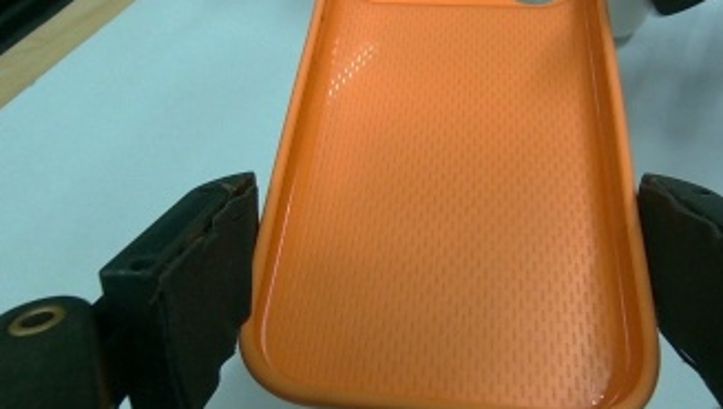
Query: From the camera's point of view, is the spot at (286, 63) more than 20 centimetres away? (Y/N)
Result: Y
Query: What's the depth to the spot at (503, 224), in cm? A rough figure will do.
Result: Depth: 9 centimetres.
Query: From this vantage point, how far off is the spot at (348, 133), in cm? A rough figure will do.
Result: Its depth is about 11 centimetres.
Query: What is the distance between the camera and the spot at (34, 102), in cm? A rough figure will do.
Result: 34 centimetres, roughly.
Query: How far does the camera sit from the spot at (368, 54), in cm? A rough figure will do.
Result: That's 12 centimetres.
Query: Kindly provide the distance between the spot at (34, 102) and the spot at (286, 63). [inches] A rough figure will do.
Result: About 7 inches apart.
